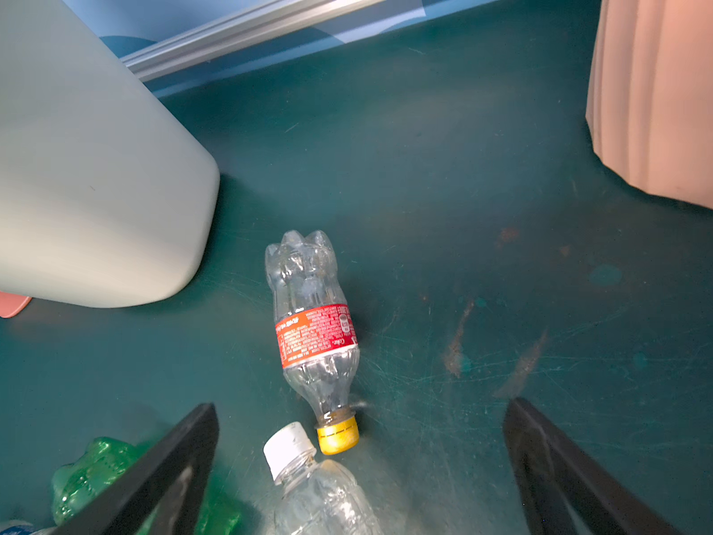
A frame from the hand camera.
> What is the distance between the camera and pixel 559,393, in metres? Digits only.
0.208
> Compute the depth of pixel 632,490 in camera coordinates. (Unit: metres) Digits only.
0.183
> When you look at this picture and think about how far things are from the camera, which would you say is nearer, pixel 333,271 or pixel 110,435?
pixel 333,271
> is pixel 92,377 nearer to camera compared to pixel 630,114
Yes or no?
no
